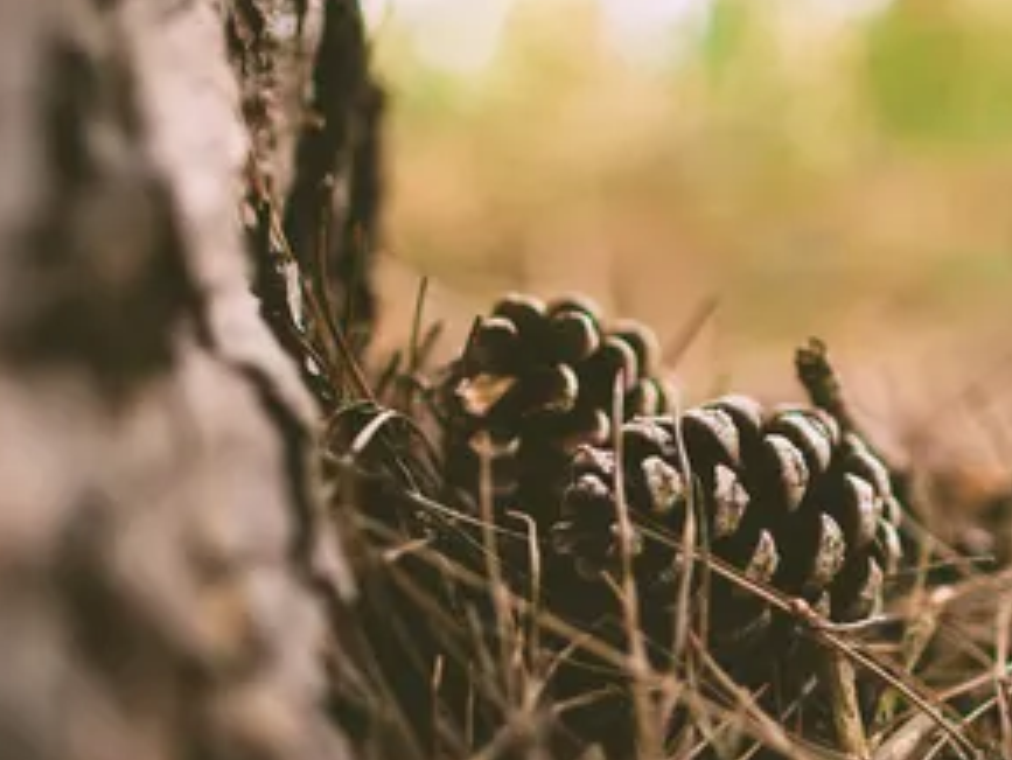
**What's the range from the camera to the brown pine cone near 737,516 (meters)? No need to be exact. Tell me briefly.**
0.27 metres.

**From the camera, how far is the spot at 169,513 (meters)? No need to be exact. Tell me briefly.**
Approximately 0.19 metres.

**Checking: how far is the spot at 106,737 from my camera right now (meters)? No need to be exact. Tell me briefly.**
0.17 metres.

